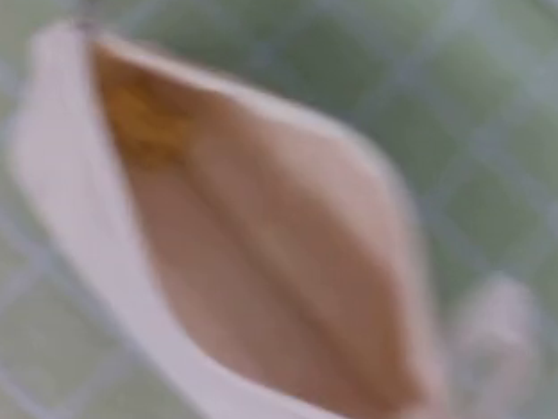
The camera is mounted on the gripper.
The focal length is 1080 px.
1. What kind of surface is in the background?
A green surface with pale grid lines
2. dist the spot at column 149, row 124 to the surface at column 408, row 205 in cm? Round it.
12 centimeters
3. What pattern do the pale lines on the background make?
A grid of crossing lines
4. Find the distance between the spot at column 149, row 124 and the camera. [cm] Round it.
44 centimeters
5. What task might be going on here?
Possibly putting things into or taking them out of an open pouch
